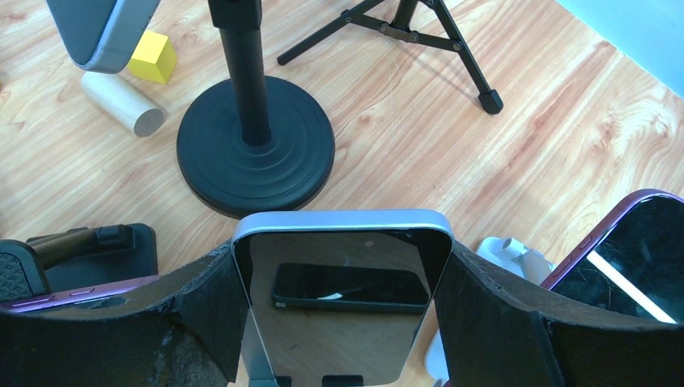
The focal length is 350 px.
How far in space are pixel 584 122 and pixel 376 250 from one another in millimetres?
309

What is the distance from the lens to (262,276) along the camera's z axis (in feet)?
0.387

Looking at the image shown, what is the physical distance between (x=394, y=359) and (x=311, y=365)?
0.137ft

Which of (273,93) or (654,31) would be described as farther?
(654,31)

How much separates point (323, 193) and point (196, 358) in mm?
180

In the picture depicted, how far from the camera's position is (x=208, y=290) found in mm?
92

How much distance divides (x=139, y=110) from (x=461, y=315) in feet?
0.771

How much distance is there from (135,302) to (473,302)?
85 millimetres

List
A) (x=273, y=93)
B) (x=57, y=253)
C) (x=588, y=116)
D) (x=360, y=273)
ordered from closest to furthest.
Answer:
(x=360, y=273)
(x=57, y=253)
(x=273, y=93)
(x=588, y=116)

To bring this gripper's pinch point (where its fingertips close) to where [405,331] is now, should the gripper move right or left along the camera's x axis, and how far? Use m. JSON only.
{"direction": "right", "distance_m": 0.026}

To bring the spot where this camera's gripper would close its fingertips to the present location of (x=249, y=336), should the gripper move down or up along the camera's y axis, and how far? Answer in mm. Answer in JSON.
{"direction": "down", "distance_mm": 43}

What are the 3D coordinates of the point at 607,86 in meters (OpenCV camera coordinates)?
(0.255, -0.108, 0.338)

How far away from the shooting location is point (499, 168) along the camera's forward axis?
290 millimetres

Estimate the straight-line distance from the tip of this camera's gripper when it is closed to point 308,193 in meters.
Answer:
0.102

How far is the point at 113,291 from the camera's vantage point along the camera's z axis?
0.392 feet

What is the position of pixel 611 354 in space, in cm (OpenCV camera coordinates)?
(3.8, 2.3, 5.0)

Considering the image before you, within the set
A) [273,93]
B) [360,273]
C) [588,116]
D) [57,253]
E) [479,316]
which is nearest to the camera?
[479,316]

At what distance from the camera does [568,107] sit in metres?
0.322

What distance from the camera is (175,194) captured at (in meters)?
0.242

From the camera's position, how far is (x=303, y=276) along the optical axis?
0.118 metres

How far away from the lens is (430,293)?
130mm

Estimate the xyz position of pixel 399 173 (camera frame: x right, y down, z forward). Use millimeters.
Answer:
(40, -18, 274)

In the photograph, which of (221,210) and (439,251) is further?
(221,210)

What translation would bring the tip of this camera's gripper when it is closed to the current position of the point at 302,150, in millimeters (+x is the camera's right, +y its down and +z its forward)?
(-31, -51, 100)

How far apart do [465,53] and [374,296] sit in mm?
227

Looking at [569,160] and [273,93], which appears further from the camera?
[569,160]

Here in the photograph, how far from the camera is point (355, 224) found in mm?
103
